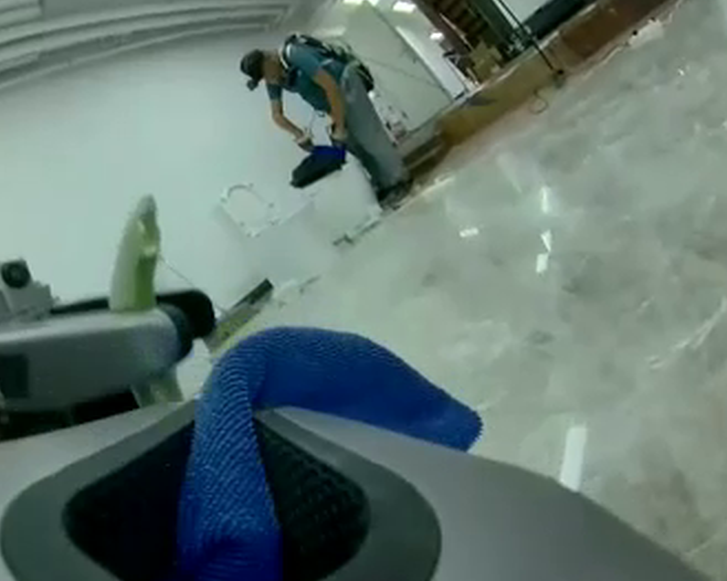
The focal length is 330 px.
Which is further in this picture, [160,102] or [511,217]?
[160,102]

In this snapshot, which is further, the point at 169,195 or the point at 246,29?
the point at 246,29

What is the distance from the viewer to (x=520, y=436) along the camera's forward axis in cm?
41.0

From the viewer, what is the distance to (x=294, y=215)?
66.95 inches

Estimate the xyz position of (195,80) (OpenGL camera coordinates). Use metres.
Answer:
(-1.373, 1.880, -2.329)

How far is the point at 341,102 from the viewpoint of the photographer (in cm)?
202.1

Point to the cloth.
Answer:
[246, 493]

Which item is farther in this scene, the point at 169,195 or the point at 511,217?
the point at 169,195

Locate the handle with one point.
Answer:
(135, 252)

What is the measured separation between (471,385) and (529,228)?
1.580 feet

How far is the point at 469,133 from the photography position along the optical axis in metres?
2.87

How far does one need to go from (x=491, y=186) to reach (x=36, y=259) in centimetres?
232.2

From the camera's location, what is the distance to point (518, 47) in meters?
3.54

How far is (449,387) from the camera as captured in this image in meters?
0.56

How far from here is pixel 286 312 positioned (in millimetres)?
1585

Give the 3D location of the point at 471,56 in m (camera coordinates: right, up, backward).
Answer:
(1.461, 2.618, -3.540)

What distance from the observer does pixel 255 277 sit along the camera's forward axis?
93.38 inches

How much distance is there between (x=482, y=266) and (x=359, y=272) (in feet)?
2.26

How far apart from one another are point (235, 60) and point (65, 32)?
1.77 metres
